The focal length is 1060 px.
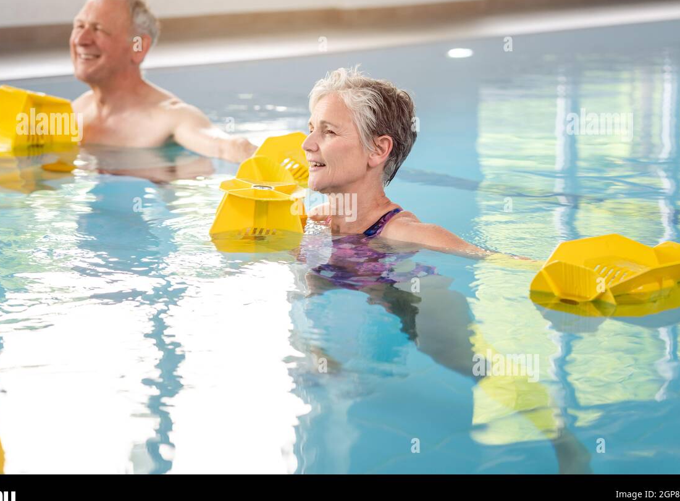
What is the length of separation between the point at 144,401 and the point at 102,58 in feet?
10.5

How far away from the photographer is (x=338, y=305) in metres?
3.42

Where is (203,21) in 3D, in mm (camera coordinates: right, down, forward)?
(-1460, -2452, 11263)

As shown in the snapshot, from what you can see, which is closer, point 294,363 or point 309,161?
point 294,363

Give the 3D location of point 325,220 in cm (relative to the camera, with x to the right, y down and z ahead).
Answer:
(-6, -11, 408)

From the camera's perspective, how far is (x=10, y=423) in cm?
259

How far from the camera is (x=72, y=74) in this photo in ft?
27.6

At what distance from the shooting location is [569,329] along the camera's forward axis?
10.5ft

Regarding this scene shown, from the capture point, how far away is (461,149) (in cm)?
590

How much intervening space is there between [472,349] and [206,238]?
4.85 ft

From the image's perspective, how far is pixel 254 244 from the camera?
4019mm

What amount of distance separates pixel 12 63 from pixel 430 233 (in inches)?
256

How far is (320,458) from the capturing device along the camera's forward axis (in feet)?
8.03

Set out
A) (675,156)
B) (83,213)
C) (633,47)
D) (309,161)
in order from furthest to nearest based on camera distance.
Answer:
(633,47) > (675,156) > (83,213) > (309,161)

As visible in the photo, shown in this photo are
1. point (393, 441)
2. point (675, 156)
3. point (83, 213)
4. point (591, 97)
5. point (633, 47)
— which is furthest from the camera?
point (633, 47)

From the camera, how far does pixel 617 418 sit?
2645 mm

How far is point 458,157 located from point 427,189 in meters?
0.75

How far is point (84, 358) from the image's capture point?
297cm

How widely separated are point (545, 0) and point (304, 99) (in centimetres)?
674

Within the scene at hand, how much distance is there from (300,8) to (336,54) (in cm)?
253

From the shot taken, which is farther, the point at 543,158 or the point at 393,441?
the point at 543,158

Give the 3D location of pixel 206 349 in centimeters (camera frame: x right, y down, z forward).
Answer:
(-39, 29, 307)

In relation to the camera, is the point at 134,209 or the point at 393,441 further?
the point at 134,209
